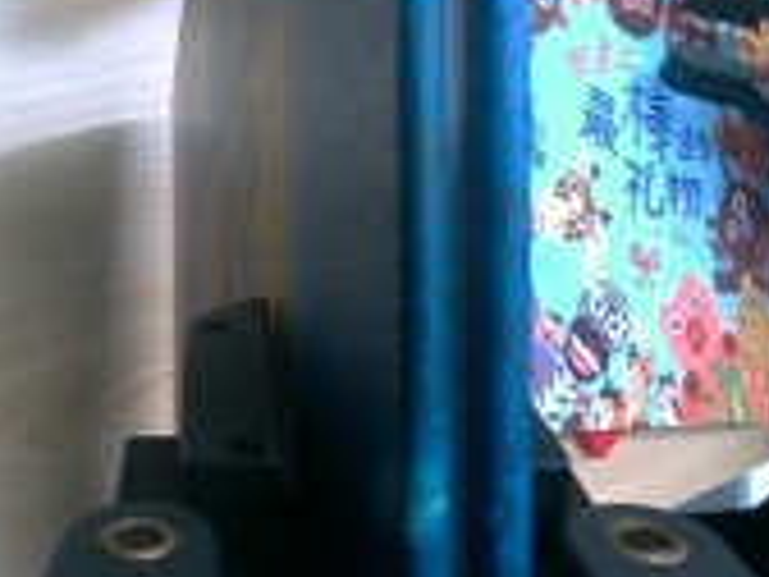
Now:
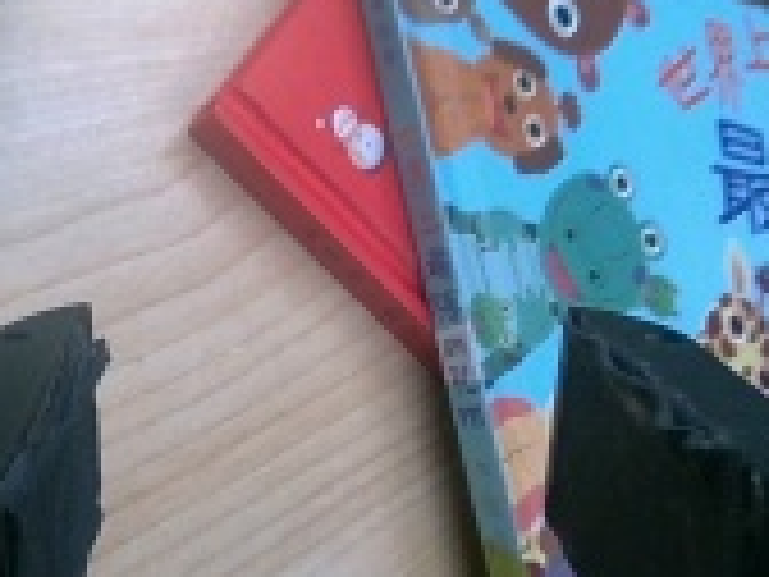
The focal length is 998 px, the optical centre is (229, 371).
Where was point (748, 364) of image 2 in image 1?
[575, 207]
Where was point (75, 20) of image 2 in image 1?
out of view
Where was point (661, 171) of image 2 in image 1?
[554, 100]
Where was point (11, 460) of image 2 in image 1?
on the gripper
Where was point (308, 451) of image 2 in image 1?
hidden
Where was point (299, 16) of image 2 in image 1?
out of view
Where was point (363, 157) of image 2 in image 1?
hidden
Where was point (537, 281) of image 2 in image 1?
hidden
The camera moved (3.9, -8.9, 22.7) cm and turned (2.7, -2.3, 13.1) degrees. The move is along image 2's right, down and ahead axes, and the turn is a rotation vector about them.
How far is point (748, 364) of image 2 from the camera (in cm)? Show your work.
In image 1: (575, 207)
Lens distortion: small
Without the rotation = (575, 207) rotated by (-2.7, 2.3, -13.1) degrees = (576, 174)
Parallax in y = 174 - 364 = -190 px
Pixels from centre = 174 - 371 = -197 px
Depth = (focal length × move down - pixels from centre × move ahead) / parallax = (998 × (-8.9) - (-197) × 22.7) / (-190) = (-8882.2 - (-4471.9)) / (-190) = -4410.3 / (-190) = 23.2 cm
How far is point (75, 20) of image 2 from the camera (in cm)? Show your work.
In image 1: out of view, so can't triangulate
Depth ≈ 17.9 cm
